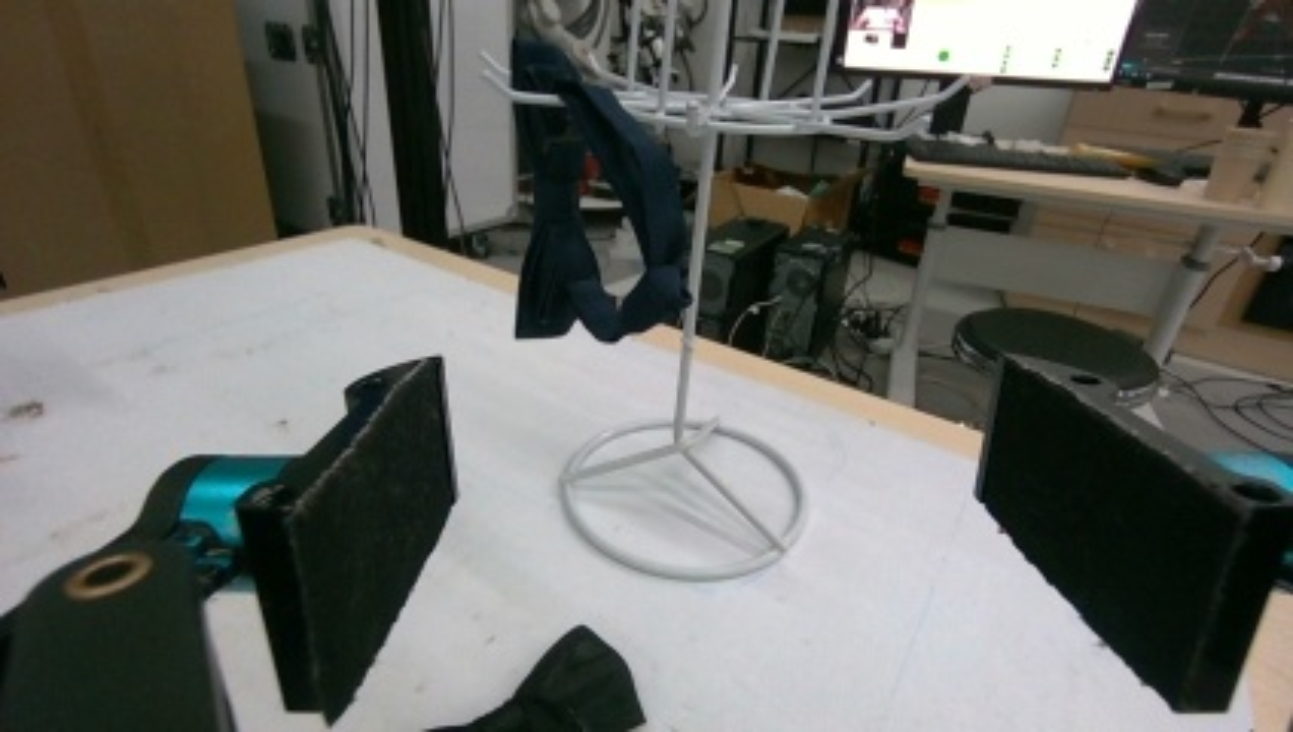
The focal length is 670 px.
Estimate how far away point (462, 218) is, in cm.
266.5
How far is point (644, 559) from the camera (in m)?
0.321
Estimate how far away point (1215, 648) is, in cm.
6.4
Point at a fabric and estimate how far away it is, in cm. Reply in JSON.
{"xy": [562, 297], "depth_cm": 30.0}
